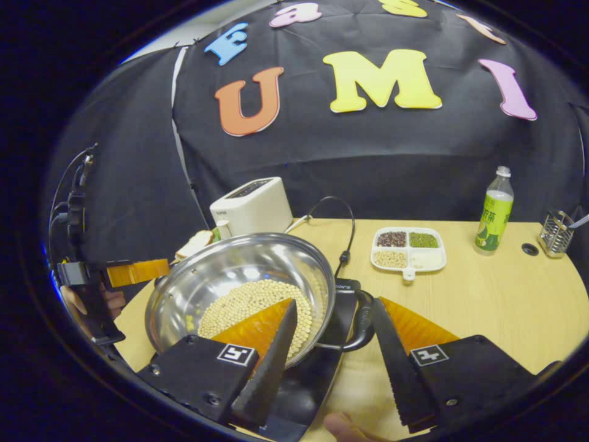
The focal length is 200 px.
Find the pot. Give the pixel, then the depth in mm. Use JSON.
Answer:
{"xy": [234, 276], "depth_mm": 310}

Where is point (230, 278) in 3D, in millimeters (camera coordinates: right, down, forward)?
(-111, 107, 308)

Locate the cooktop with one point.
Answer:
(307, 380)

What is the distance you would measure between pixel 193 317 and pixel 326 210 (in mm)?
569

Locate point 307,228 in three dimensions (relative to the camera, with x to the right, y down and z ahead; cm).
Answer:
(3.7, 2.5, 55.7)

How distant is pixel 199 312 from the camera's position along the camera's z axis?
252mm

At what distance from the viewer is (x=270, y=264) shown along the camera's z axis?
30.5cm

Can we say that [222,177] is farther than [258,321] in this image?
Yes

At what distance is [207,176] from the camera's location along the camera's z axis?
2.640ft

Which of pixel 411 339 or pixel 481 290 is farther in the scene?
pixel 481 290

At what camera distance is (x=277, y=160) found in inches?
26.70

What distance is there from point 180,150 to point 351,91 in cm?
73.4

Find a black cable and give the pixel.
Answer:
[344, 257]

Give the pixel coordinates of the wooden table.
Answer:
[504, 306]

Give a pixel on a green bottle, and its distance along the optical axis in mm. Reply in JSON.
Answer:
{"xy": [495, 212], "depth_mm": 223}

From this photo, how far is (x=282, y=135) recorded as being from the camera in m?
0.632

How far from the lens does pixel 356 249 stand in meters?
0.417

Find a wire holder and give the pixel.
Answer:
(558,232)

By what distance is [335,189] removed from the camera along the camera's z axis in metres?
0.646

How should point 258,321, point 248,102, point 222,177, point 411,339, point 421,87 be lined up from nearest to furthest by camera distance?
point 411,339 → point 258,321 → point 421,87 → point 248,102 → point 222,177

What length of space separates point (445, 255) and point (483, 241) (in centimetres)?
9.8

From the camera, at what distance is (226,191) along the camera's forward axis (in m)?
0.826

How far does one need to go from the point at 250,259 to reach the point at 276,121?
0.553 meters
